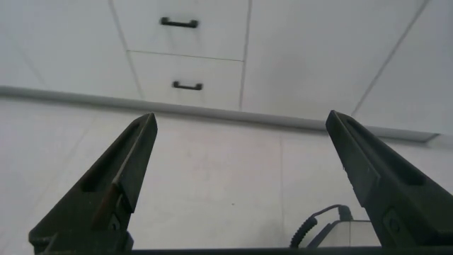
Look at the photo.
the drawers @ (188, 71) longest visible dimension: 35.4 centimeters
